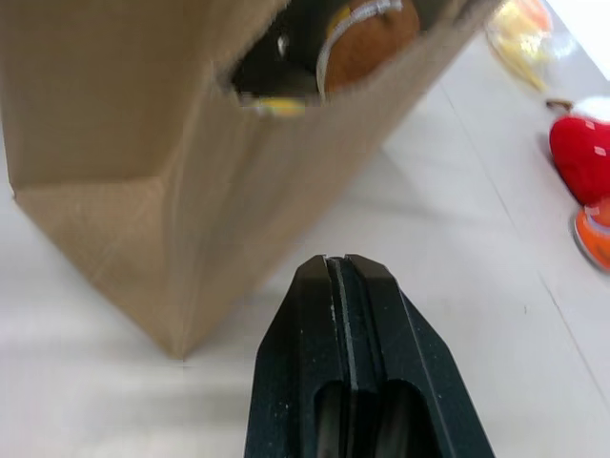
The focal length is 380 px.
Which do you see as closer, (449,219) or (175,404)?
(175,404)

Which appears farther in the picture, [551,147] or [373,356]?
[551,147]

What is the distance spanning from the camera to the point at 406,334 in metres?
0.064

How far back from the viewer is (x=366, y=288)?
0.238 feet

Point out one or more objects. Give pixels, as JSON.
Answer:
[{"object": "brown oblong plush toy", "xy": [368, 35]}]

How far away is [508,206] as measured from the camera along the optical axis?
0.298 meters

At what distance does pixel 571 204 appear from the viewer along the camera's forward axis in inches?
13.41

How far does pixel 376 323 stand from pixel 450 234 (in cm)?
20.7

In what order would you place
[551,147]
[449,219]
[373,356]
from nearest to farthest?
[373,356], [449,219], [551,147]

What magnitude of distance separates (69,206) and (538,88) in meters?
0.501

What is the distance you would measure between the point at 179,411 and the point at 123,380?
0.078 feet

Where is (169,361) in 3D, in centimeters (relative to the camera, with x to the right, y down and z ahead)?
(-5.3, 5.1, 14.7)

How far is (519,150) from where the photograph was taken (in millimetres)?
354

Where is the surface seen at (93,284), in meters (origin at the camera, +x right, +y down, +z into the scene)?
(-0.086, 0.022, 0.152)

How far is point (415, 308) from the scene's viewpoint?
72 mm

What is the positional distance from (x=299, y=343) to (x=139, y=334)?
0.110 meters

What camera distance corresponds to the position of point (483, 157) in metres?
0.320

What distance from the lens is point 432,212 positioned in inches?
10.10
